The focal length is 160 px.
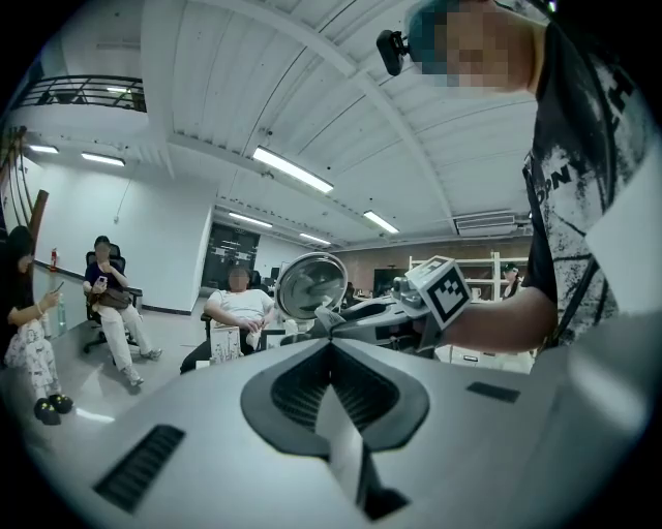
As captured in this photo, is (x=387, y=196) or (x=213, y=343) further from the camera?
(x=387, y=196)

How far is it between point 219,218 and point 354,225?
395.4 cm

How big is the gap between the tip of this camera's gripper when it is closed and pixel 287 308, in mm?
160

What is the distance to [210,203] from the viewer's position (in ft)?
9.123

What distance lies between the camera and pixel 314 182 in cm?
209.3

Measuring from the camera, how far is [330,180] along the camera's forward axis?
103.67 inches

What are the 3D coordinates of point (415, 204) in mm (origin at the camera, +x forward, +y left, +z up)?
(2931, -1805, 1222)

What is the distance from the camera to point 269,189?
3063mm

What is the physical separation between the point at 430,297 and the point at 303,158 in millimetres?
2624

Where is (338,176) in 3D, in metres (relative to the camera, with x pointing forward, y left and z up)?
(2.492, -0.159, 1.488)

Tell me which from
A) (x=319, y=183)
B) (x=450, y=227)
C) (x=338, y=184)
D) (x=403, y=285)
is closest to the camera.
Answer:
(x=403, y=285)

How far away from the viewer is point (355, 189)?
2.823m

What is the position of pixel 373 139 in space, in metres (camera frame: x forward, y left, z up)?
(1.660, -0.569, 1.570)

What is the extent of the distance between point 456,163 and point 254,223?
4.597 meters

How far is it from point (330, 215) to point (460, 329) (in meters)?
3.890

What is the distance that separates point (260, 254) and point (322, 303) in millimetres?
4484

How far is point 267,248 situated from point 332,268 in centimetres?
455.6

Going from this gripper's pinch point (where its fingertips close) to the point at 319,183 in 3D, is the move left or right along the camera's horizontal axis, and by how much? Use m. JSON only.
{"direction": "left", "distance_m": 0.160}

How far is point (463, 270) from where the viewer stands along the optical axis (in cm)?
300.2

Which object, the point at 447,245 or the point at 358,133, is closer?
the point at 358,133

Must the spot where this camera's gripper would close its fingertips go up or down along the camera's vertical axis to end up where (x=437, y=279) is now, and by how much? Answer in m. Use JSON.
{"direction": "up", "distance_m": 0.033}

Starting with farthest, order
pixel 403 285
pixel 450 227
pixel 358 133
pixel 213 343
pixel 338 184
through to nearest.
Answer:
pixel 450 227
pixel 338 184
pixel 358 133
pixel 213 343
pixel 403 285

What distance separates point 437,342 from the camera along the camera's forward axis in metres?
0.162

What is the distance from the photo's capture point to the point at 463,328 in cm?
17.5

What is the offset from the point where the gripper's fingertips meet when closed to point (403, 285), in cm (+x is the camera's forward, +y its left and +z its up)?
(10.8, -10.3, 1.8)

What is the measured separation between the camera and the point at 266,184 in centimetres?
285.6

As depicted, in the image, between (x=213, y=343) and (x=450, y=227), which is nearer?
(x=213, y=343)
